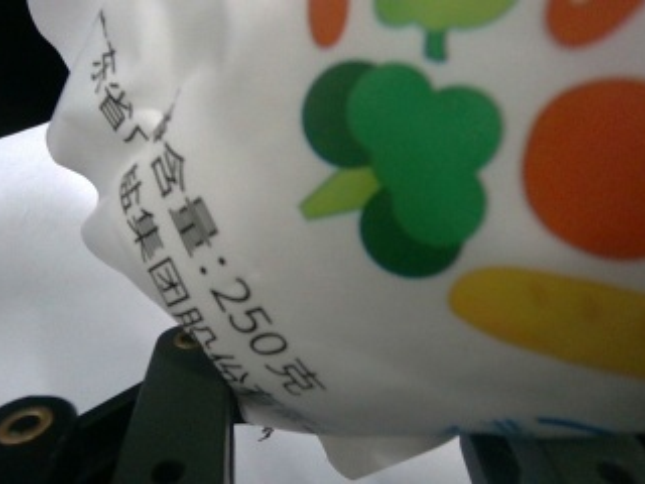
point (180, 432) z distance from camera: 6.1 cm
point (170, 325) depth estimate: 16.8 cm
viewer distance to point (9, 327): 17.2 cm
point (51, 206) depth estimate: 23.5 cm
